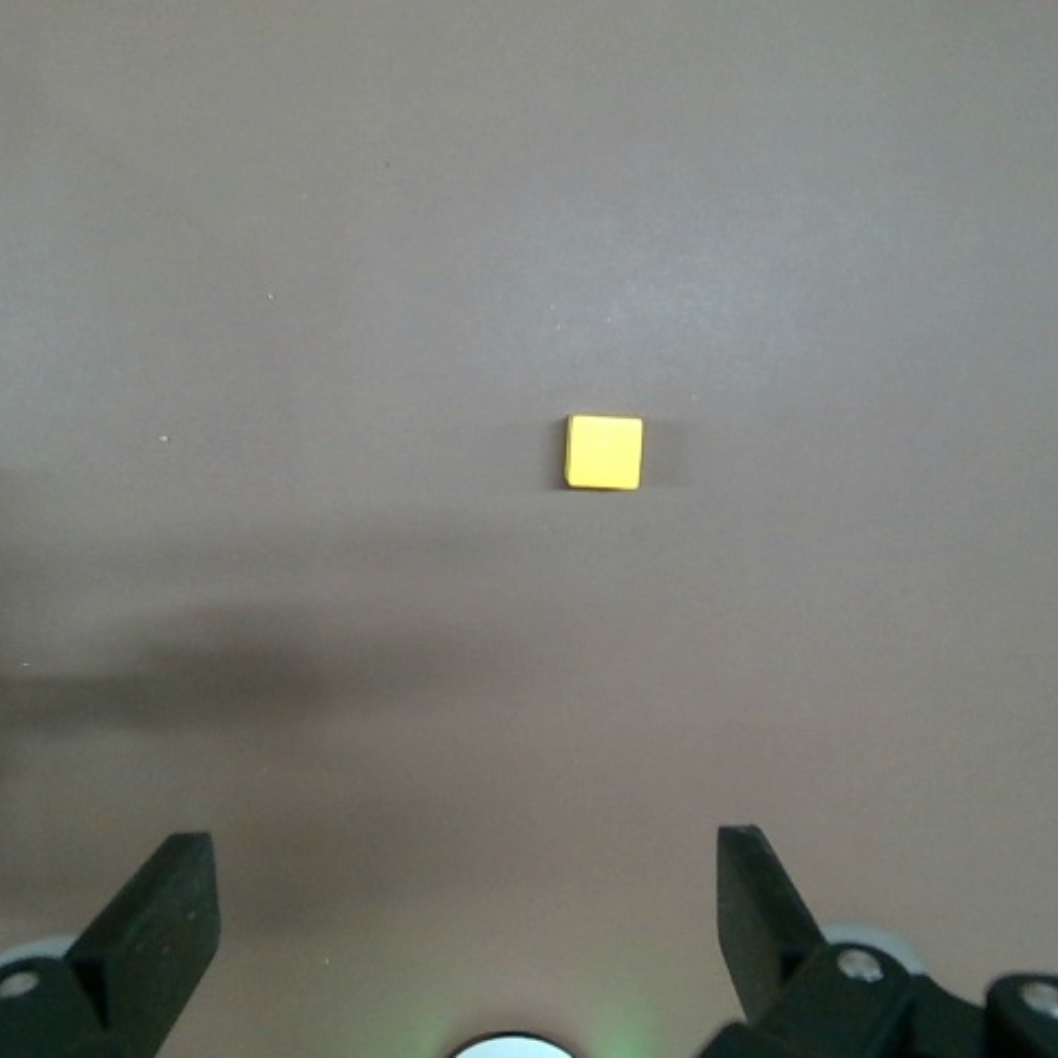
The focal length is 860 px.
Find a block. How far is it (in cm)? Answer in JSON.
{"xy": [602, 441], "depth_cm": 61.5}
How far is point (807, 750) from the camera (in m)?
0.690
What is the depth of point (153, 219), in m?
0.630
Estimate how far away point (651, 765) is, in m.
0.693
